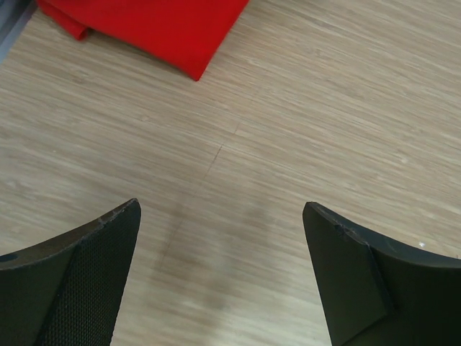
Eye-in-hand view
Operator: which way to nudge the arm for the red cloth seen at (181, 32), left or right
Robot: left
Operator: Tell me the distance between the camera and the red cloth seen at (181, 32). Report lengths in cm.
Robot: about 20.8 centimeters
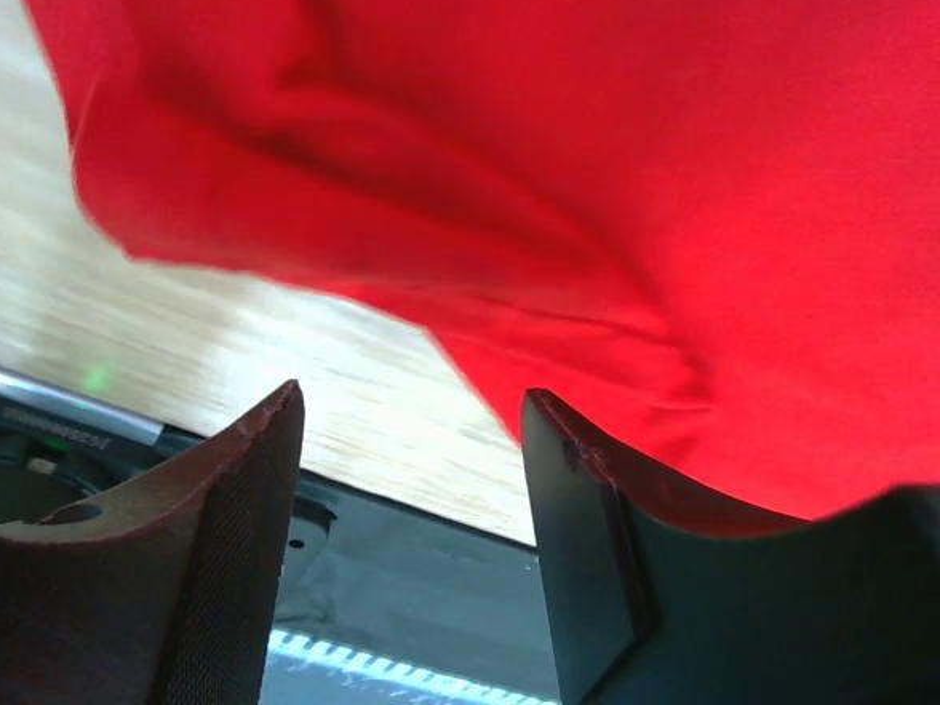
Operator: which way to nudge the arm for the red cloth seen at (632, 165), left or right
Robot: right
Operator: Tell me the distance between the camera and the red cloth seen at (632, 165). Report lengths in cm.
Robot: about 15.3 centimeters
